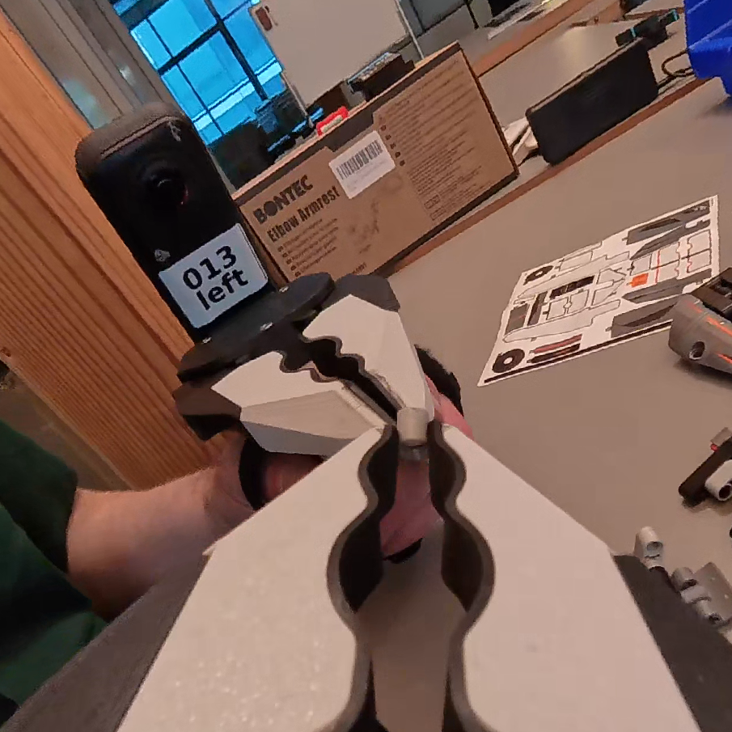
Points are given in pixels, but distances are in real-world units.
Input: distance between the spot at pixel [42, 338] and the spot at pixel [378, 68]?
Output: Approximately 44.8 cm
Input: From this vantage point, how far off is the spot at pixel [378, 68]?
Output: Approximately 76.2 cm
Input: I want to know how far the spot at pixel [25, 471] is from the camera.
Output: Approximately 39.6 cm
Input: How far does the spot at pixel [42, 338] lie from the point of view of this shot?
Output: Approximately 70.4 cm
